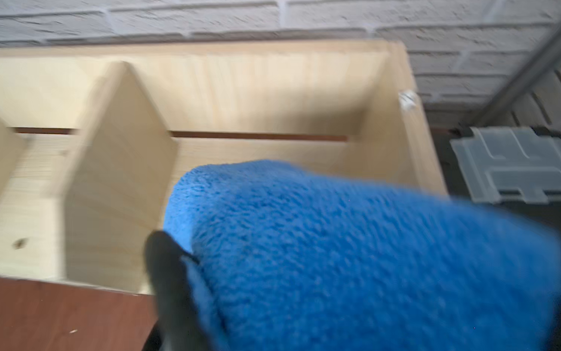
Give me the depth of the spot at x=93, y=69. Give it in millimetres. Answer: around 180 mm
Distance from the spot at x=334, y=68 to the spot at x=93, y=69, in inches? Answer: around 7.2 in
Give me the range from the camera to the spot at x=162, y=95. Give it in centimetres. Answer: around 20.1 cm
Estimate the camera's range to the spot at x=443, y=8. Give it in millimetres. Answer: around 397 mm
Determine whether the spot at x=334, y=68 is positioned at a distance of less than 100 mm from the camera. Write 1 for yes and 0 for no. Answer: 0
